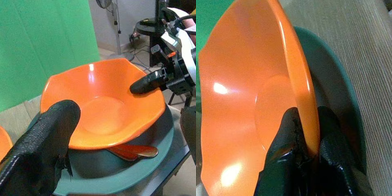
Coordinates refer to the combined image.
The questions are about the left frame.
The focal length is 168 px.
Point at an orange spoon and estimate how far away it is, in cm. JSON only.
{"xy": [131, 151], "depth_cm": 22.9}
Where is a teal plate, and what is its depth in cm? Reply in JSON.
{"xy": [104, 179], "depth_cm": 21.4}
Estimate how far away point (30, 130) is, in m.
0.066
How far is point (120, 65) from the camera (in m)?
0.336
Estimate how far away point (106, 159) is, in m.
0.243
